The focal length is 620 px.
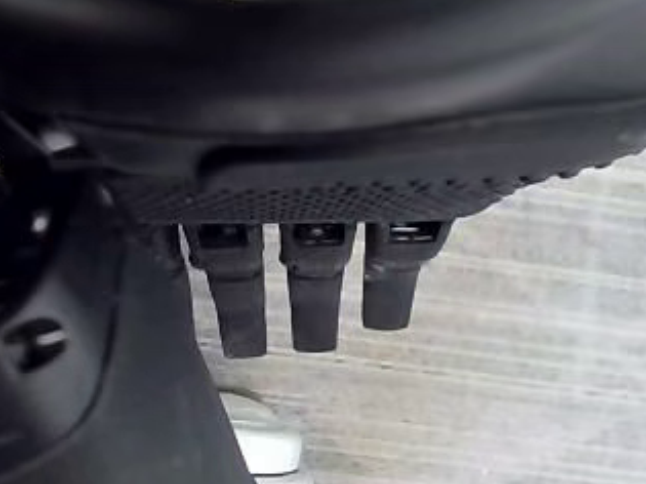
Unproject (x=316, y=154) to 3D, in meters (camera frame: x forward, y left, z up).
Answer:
(0.063, 0.001, 0.009)

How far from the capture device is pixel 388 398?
68.3cm

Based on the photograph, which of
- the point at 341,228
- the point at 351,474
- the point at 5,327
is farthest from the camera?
the point at 351,474

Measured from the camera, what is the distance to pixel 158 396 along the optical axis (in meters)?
0.06

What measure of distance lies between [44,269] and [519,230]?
0.71 metres

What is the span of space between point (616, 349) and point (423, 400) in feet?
0.73

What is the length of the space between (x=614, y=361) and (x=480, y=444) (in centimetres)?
17.6

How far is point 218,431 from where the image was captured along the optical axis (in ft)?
0.24

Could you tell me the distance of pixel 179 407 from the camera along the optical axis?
2.49 inches

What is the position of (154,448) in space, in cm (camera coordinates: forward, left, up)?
(5.7, 1.6, -2.0)

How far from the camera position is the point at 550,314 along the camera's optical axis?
0.70m

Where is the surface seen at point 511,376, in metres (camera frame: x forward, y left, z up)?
(0.695, -0.210, -0.152)

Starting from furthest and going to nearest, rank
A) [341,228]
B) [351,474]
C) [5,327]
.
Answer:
1. [351,474]
2. [341,228]
3. [5,327]

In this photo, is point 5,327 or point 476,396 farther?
point 476,396

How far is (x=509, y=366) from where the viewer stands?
69.6 cm

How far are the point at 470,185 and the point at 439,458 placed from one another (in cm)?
66.7

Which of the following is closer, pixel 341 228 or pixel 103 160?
pixel 103 160

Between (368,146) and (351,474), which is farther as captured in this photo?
(351,474)

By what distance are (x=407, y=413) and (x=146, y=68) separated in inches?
26.48

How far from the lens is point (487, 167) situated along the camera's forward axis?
0.07 meters

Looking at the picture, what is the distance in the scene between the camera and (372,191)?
2.80 inches

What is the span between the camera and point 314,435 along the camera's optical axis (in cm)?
67.3
